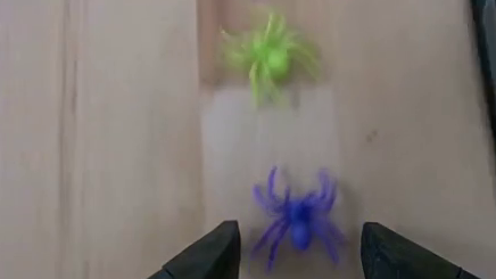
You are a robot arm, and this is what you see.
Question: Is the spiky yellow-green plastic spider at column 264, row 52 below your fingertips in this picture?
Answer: No.

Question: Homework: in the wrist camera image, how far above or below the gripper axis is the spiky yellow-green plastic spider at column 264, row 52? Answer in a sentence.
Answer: The up/down offset of the spiky yellow-green plastic spider at column 264, row 52 from the tool axis, in the gripper frame, is 52 mm up.

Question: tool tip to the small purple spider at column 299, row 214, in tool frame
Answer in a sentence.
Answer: Seen from the gripper's frame, the fingertips reach the small purple spider at column 299, row 214 by moving 1 mm to the left, 5 mm up and 9 mm forward.

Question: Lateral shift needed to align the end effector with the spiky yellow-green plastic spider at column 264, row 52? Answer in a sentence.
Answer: The off-center distance of the spiky yellow-green plastic spider at column 264, row 52 from the gripper centerline is 12 mm to the left.

